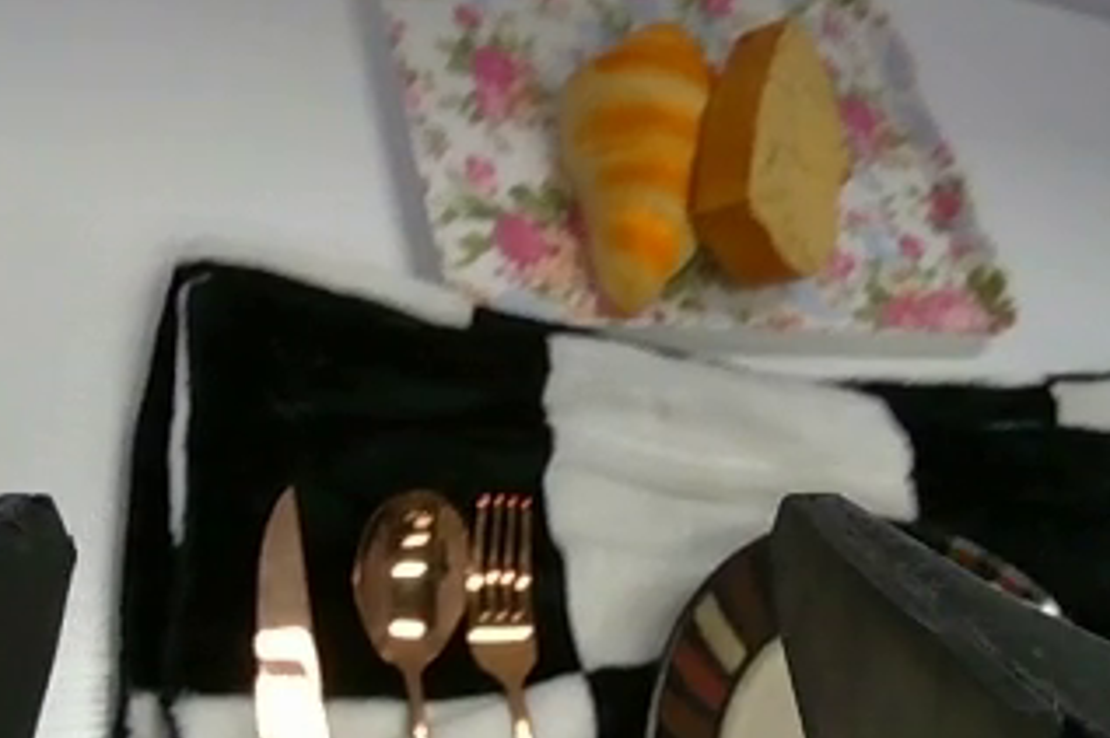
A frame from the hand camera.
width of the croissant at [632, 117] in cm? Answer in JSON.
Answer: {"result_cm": 5.3}
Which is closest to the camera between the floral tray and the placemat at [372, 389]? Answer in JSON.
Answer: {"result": "placemat"}
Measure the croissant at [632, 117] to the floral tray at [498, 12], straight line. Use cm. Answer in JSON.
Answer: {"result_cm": 9.9}
